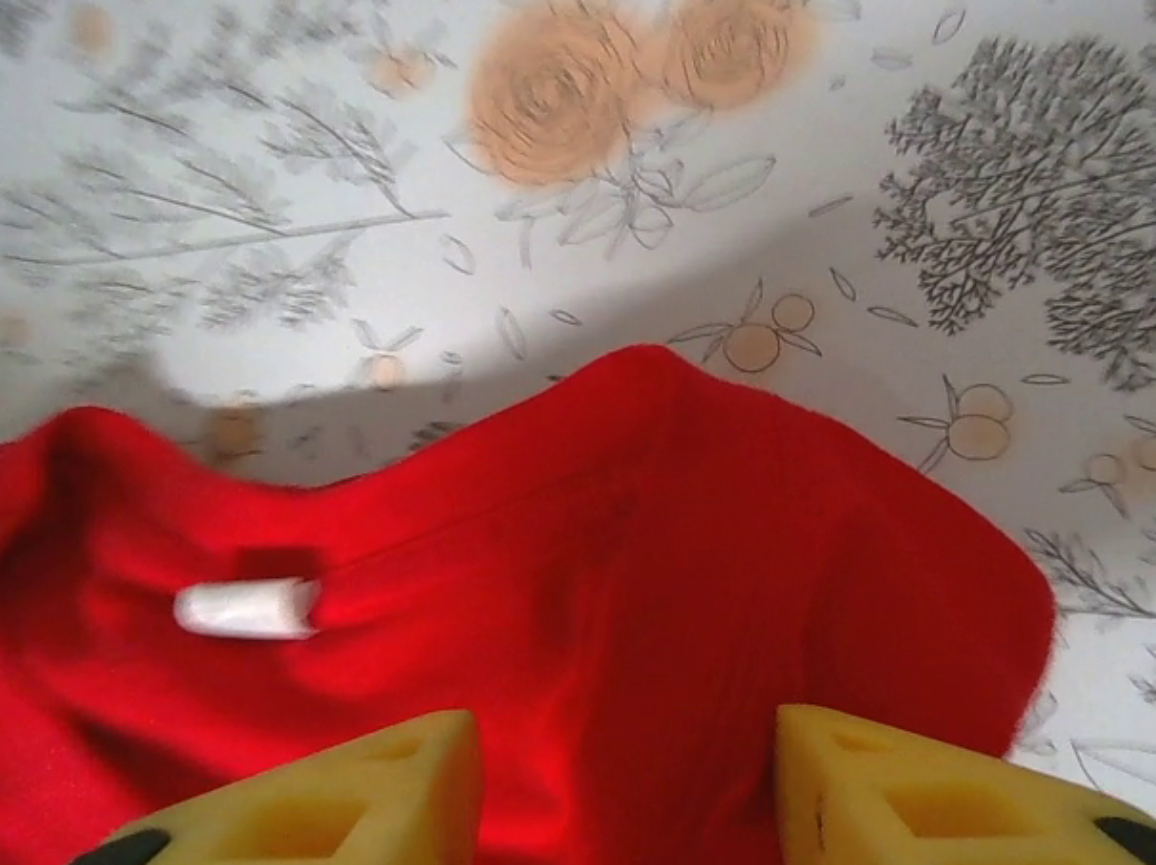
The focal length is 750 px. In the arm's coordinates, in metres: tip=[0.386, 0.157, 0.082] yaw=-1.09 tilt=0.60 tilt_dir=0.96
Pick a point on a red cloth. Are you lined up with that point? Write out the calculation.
Red cloth: pixel (650, 554)
Spot straight below the gripper: (651, 717)
Error right in the picture ~ -0.001 m
Error up in the picture ~ 0.022 m
Picture right, in the arm's axes = (cos(yaw), sin(yaw)) = (cos(-1.09), sin(-1.09)) = (0.462, -0.887)
Picture up, in the arm's axes = (-sin(yaw), cos(yaw)) = (0.887, 0.462)
Move = error right * picture right + error up * picture up = -0.001 * (0.462, -0.887) + 0.022 * (0.887, 0.462) = (0.019, 0.011) m
Target = tip + move = (0.386, 0.157) + (0.019, 0.011) = (0.405, 0.168) m
Distance to move = sqrt(0.019**2 + 0.011**2) = 0.022 m
Lined up (within 0.02 m)? 0.022 >= 0.02, so no
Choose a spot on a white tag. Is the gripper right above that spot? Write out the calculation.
White tag: pixel (245, 608)
Spot straight below the gripper: (651, 717)
Error right in the picture ~ -0.079 m
Error up in the picture ~ 0.013 m
Picture right, in the arm's axes = (cos(yaw), sin(yaw)) = (cos(-1.09), sin(-1.09)) = (0.462, -0.887)
Picture up, in the arm's axes = (-sin(yaw), cos(yaw)) = (0.887, 0.462)
Move = error right * picture right + error up * picture up = -0.079 * (0.462, -0.887) + 0.013 * (0.887, 0.462) = (-0.025, 0.076) m
Target = tip + move = (0.386, 0.157) + (-0.025, 0.076) = (0.361, 0.233) m
Distance to move = sqrt((-0.025)**2 + 0.076**2) = 0.080 m
Lined up (within 0.02 m)? 0.080 >= 0.02, so no
